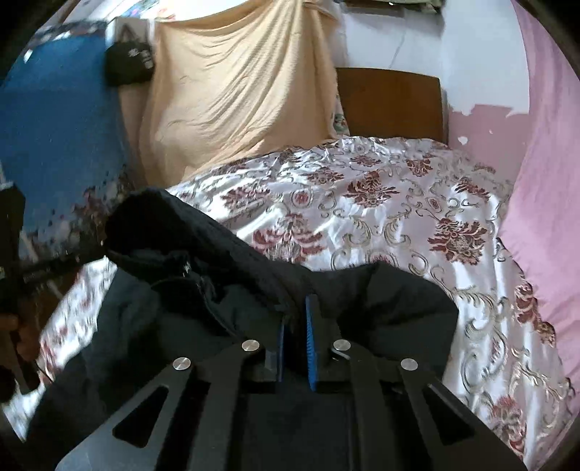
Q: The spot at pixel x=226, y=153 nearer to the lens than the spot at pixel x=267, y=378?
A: no
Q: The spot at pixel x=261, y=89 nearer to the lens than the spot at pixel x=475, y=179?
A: no
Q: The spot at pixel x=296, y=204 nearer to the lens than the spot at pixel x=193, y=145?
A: yes
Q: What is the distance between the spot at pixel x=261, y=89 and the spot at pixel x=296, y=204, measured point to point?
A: 32.8 inches
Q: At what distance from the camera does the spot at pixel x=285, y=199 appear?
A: 22.6 inches
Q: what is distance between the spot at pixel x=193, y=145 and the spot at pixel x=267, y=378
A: 45.9 inches
